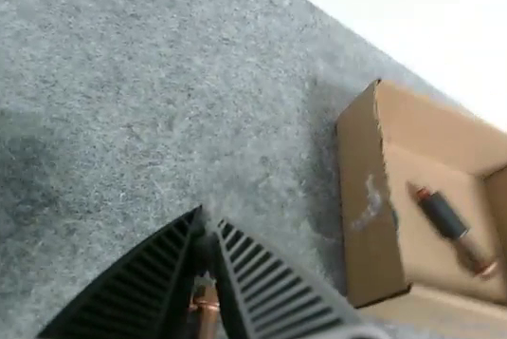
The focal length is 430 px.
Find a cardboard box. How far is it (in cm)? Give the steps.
Pixel: (361, 202)
Edges: (435, 101), (435, 328)
Apparent span = 328 - 101 = 227 px
True span ≈ 15.2 cm
Depth = focal length * true span / apparent span = 430 * 15.2 / 227 = 28.8 cm
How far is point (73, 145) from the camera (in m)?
0.233
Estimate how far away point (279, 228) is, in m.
0.258
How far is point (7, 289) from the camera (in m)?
0.185
